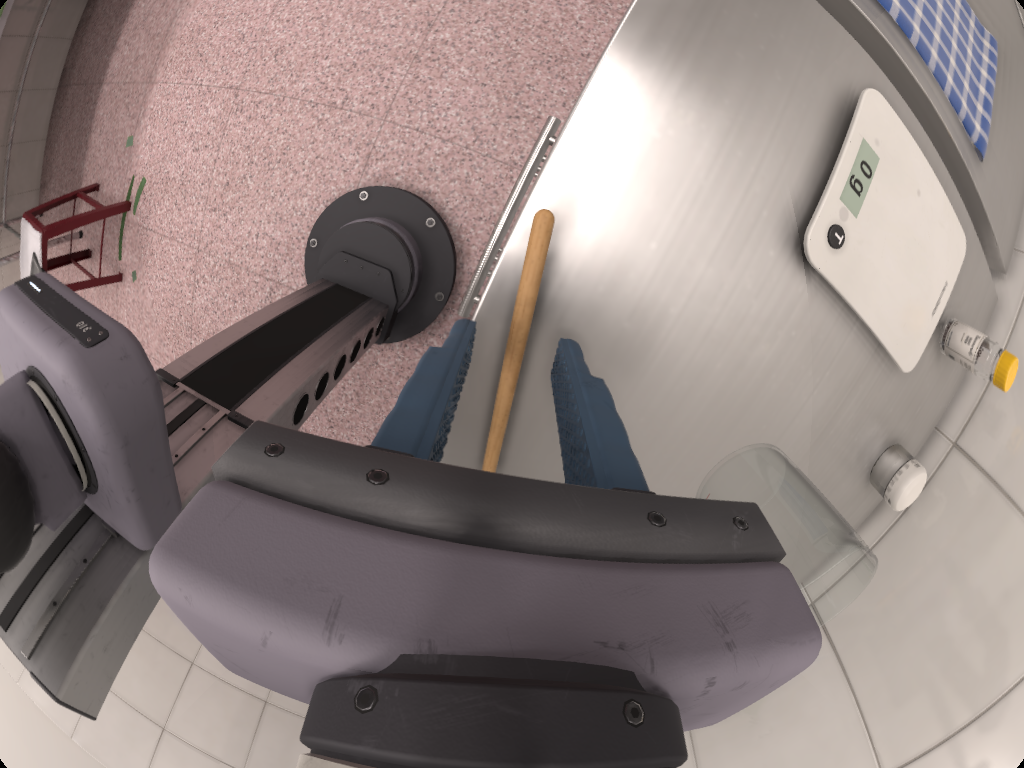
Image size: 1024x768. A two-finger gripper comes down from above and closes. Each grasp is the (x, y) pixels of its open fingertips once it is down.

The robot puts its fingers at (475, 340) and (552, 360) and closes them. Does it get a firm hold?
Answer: Yes

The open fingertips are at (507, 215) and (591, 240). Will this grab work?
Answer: No

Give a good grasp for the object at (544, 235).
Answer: [[488, 348], [538, 357]]

